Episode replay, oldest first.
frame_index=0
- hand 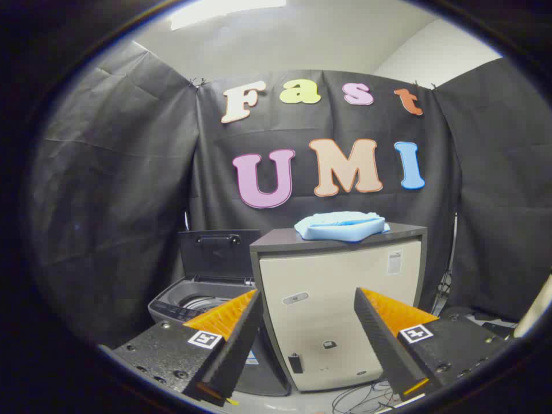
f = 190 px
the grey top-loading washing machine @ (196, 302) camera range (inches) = 23.0
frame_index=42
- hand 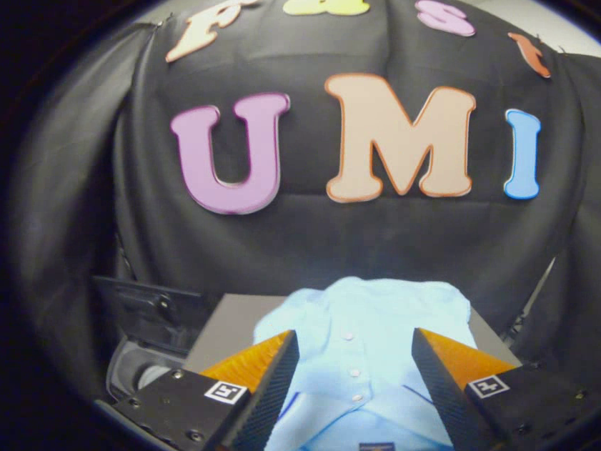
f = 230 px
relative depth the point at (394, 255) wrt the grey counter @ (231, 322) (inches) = 9.3
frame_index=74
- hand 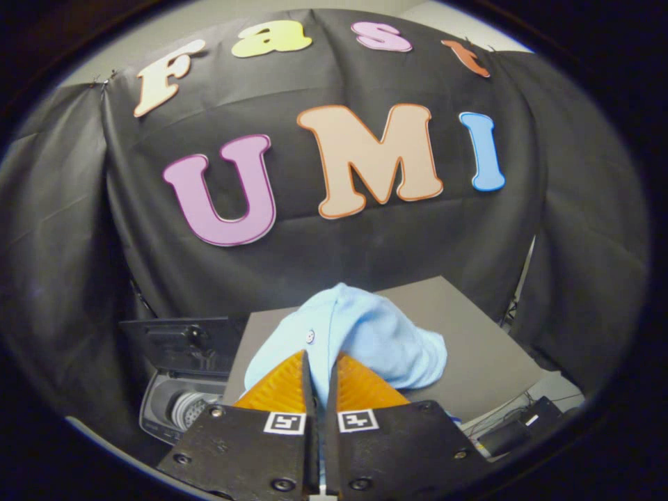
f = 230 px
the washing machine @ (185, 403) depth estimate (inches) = 15.2
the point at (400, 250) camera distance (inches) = 24.1
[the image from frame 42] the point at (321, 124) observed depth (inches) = 17.6
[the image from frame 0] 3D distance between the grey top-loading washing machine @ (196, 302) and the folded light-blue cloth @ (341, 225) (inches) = 24.5
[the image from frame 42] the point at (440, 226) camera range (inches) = 19.1
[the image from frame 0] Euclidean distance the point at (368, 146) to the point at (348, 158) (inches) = 5.3
